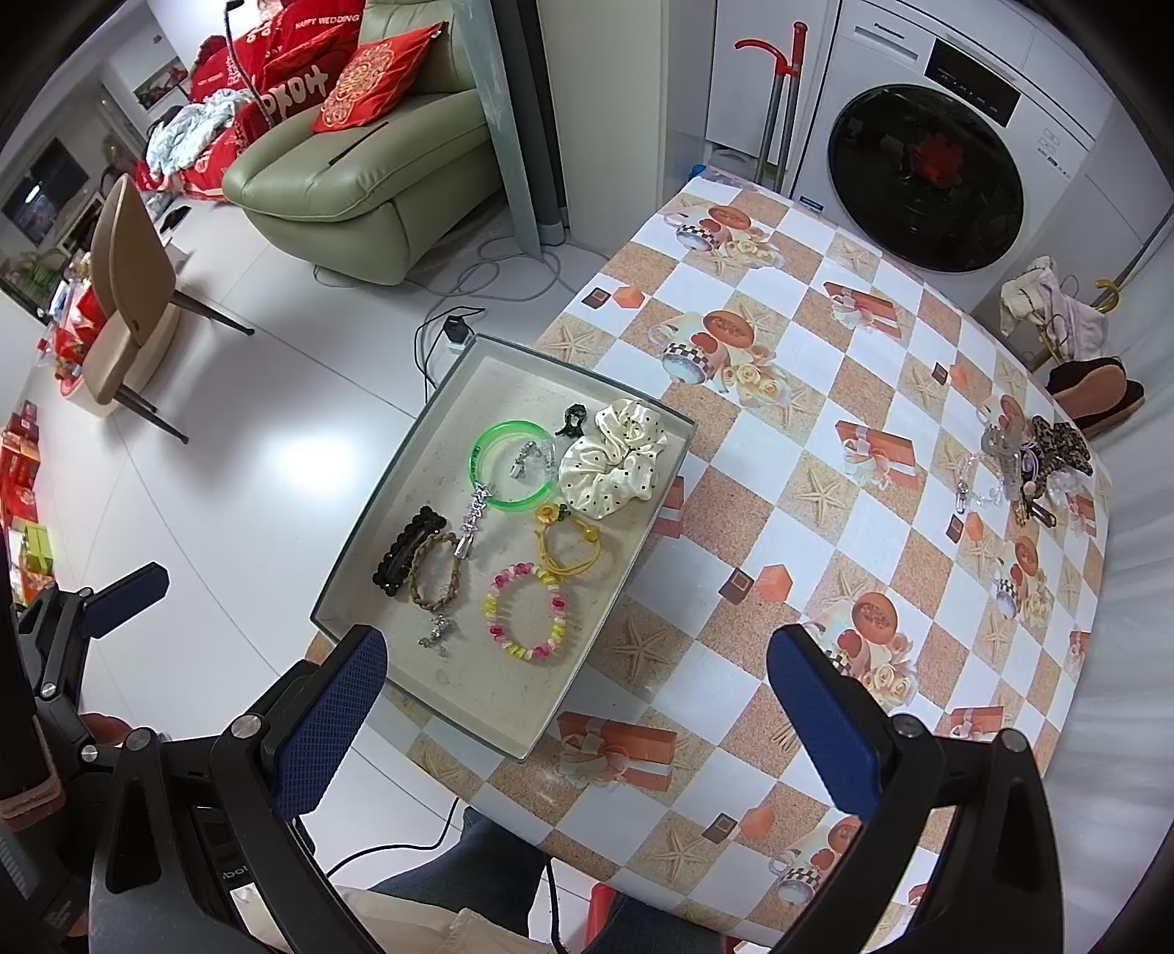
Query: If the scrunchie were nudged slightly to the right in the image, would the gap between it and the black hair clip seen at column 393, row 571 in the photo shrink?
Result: No
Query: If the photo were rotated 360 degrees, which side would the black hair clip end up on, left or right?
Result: Left
